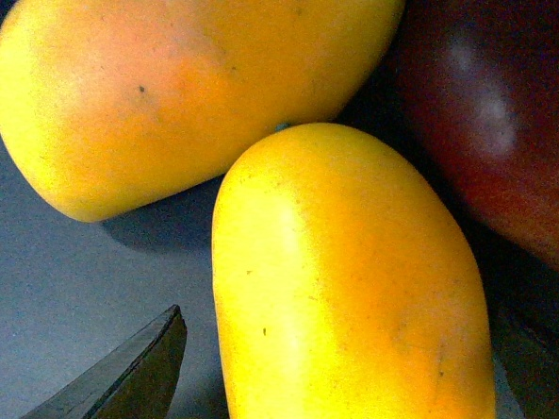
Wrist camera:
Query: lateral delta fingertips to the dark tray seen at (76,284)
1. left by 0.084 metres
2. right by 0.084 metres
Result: 1
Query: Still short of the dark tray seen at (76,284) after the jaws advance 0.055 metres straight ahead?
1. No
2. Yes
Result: 1
